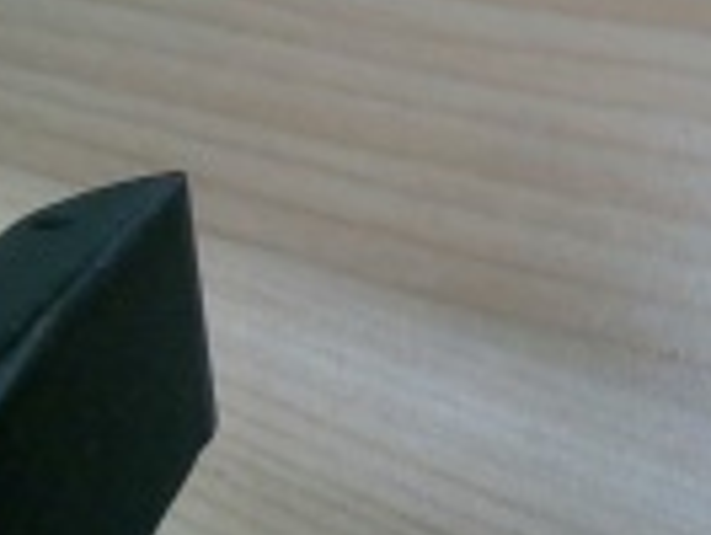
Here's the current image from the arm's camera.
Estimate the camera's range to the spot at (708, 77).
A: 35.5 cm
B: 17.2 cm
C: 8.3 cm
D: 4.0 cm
B

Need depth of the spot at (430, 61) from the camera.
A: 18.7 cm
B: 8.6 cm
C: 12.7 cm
A

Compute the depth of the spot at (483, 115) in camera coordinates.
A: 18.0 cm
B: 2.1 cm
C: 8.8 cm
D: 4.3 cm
A

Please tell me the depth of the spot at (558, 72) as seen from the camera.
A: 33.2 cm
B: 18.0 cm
B

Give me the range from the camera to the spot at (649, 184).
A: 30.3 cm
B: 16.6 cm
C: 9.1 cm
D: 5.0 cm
B

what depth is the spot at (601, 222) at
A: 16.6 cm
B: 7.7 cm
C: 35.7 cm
A

